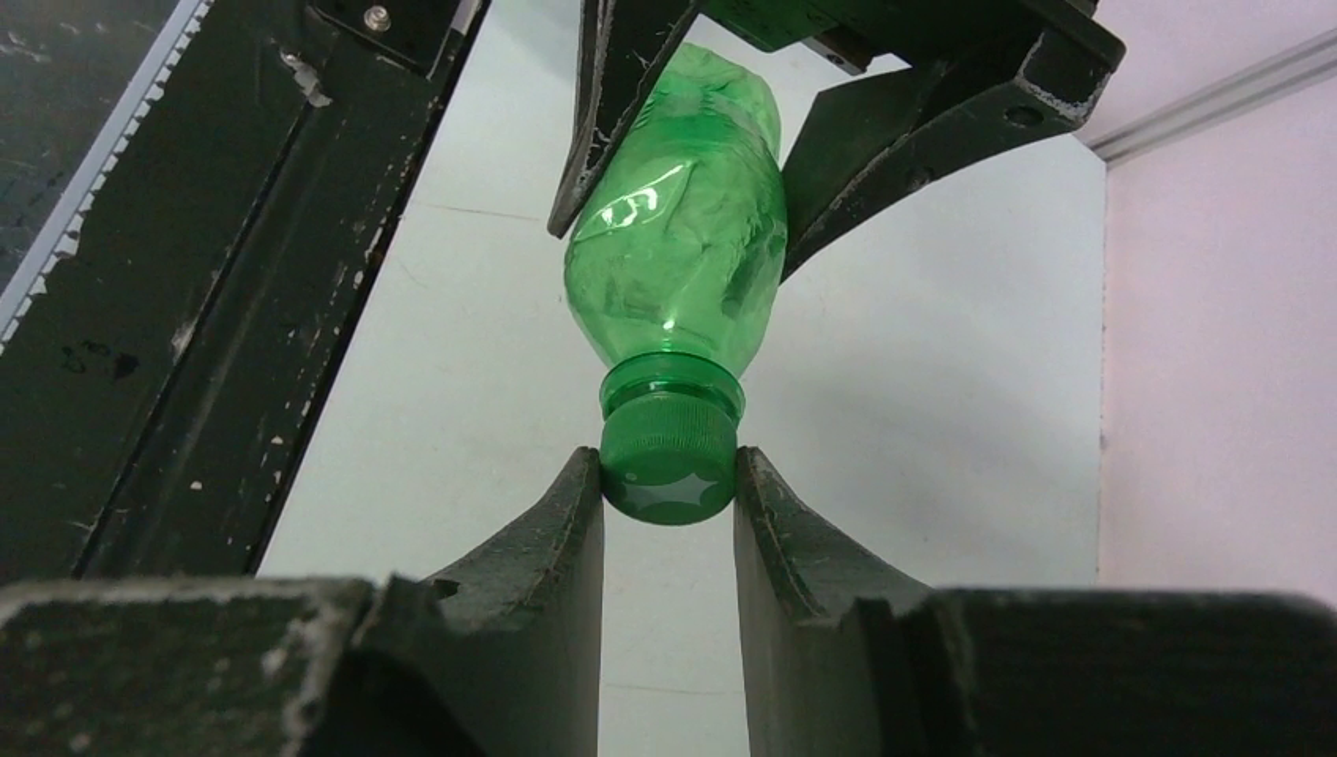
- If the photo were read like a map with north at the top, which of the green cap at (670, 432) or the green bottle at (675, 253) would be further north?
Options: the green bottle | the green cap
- the green bottle
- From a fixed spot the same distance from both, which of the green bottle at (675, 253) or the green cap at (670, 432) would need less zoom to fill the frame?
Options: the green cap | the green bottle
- the green bottle
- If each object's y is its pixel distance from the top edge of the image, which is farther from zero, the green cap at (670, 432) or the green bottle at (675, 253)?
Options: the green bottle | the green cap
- the green cap
